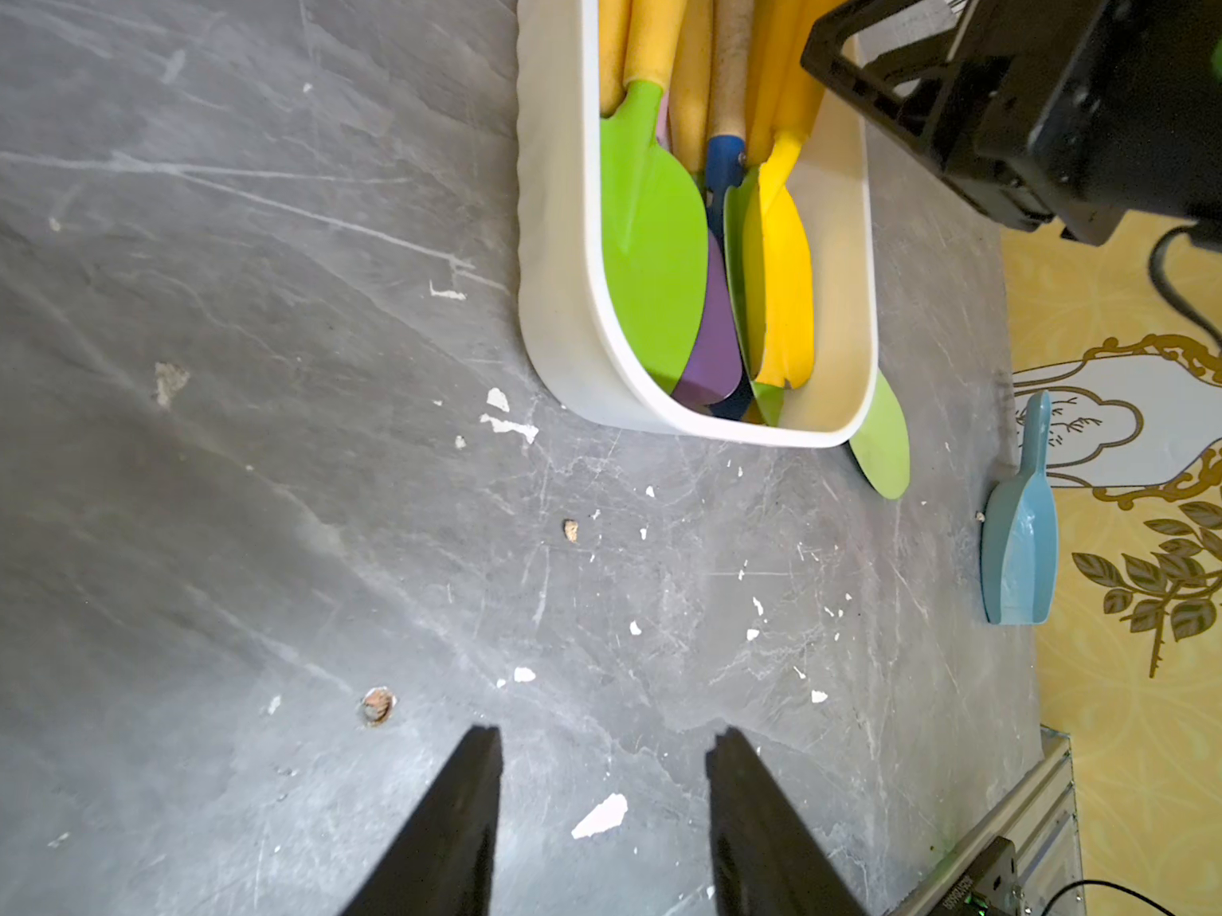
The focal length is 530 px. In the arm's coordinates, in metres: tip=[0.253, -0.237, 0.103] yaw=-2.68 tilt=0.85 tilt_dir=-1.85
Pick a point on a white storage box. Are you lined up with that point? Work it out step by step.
White storage box: pixel (588, 368)
Where the gripper would land, going straight down: (409, 654)
Gap right in the picture ≈ 0.037 m
Gap up in the picture ≈ 0.084 m
Picture right, in the arm's axes = (cos(yaw), sin(yaw)) = (cos(-2.68), sin(-2.68)) = (-0.895, -0.445)
Picture up, in the arm's axes = (-sin(yaw), cos(yaw)) = (0.445, -0.895)
Move = gap right × picture right + gap up × picture up = 0.037 × (-0.895, -0.445) + 0.084 × (0.445, -0.895) = (0.004, -0.092) m
Goal = tip + move = (0.253, -0.237) + (0.004, -0.092) = (0.257, -0.329) m
Distance to move = √(0.004² + (-0.092)²) = 0.092 m
Lined up (within 0.02 m)? 0.092 ≥ 0.02, so no
